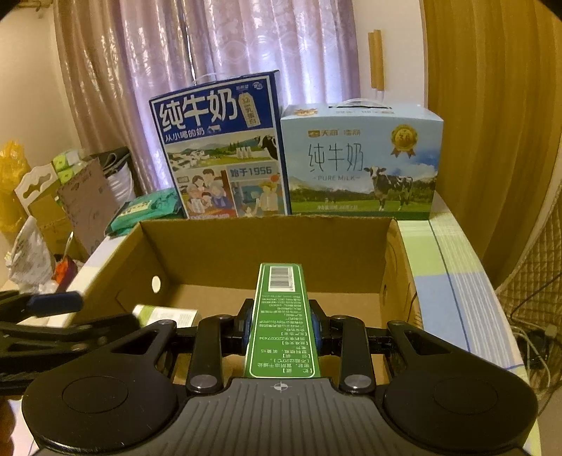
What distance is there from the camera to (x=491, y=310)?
0.28 meters

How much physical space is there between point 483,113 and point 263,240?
578 mm

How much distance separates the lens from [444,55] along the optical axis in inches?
14.19

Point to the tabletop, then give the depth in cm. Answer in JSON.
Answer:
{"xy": [454, 280], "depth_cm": 34.1}

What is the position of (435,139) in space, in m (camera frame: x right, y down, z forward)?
(0.257, -0.171, 0.358)

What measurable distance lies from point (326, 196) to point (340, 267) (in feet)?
0.59

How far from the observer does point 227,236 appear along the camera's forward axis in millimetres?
321

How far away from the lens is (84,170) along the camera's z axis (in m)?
0.99

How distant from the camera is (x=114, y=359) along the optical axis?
58 millimetres

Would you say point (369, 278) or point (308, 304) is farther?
point (369, 278)

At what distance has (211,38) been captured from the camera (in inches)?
39.65

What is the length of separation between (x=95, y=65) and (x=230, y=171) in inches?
62.47

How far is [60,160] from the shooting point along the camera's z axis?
98.9cm

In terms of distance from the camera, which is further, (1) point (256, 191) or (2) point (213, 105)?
(1) point (256, 191)

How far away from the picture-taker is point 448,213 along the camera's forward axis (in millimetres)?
469

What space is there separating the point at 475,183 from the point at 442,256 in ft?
1.06

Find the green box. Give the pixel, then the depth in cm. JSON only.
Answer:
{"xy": [281, 315], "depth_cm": 10.8}

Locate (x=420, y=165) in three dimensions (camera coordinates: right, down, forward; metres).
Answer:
(0.241, -0.132, 0.392)

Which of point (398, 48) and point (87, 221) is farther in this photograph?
point (87, 221)
